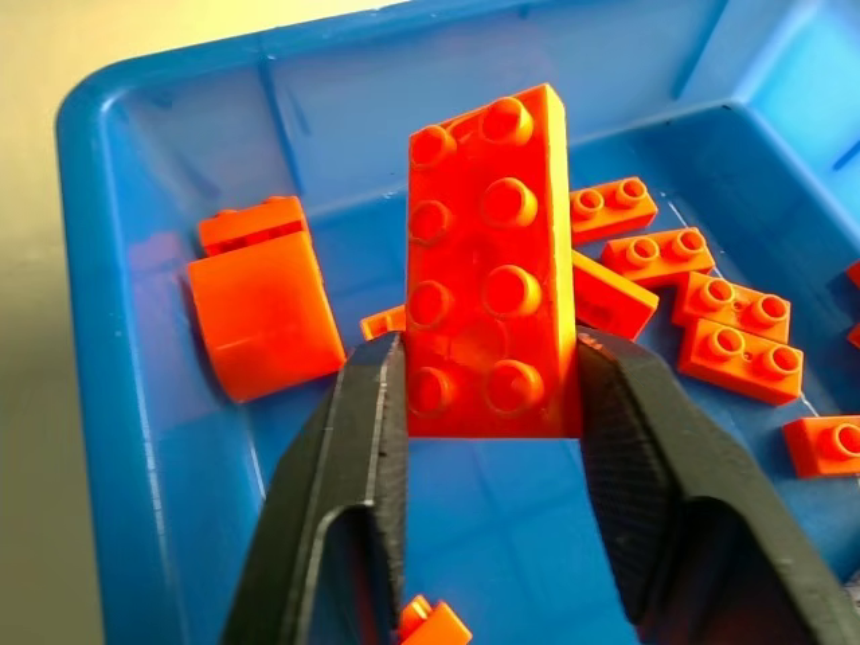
How wide should I open the fingers to get around the orange brick?
=> The orange brick: about 2.8 centimetres.
Along its longest axis, how long is the orange brick?
=> Looks like 5.7 centimetres.
